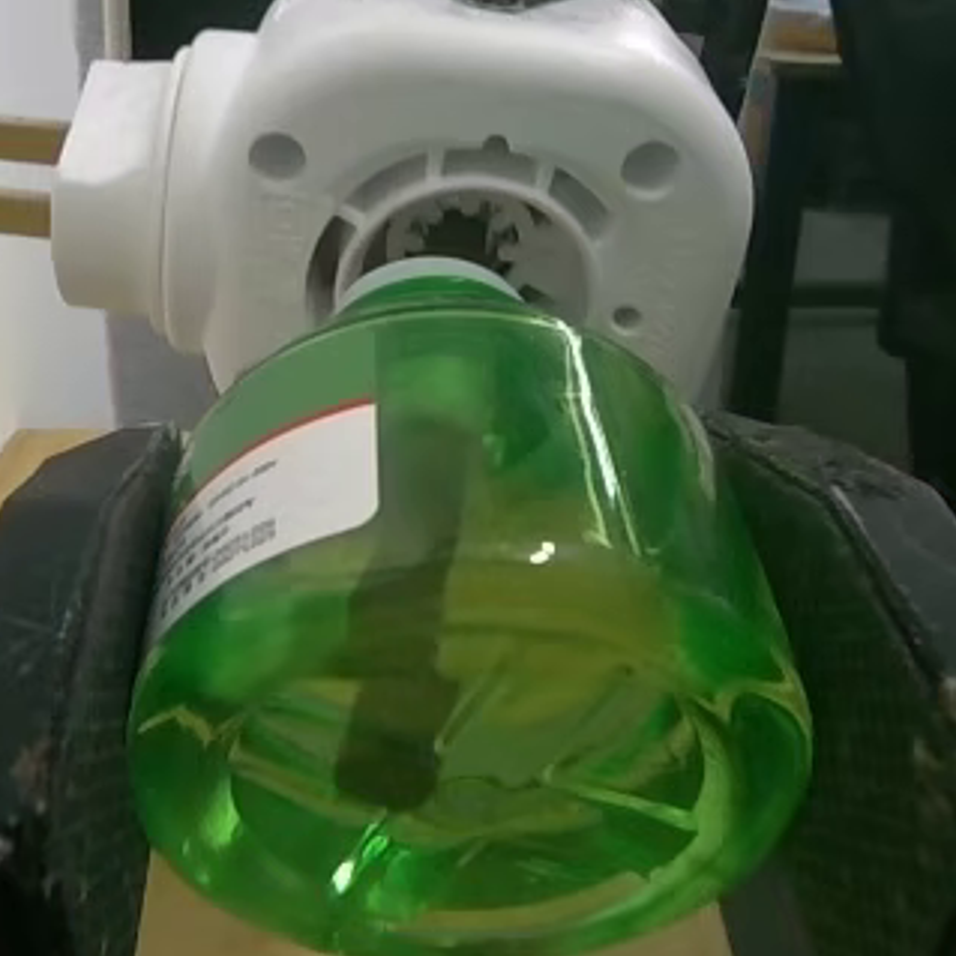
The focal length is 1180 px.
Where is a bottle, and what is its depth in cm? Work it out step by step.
Position in the image: (469, 699)
Opposite edges: (162, 559), (802, 691)
Apparent size = sqrt((802 - 162)**2 + (691 - 559)**2) = 653 px
Actual size ~ 4.0 cm
Distance = focal length * actual size / apparent size = 1180 * 4.0 / 653 = 7.2 cm
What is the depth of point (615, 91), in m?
0.111
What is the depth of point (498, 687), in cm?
7.0
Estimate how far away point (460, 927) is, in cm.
8.0
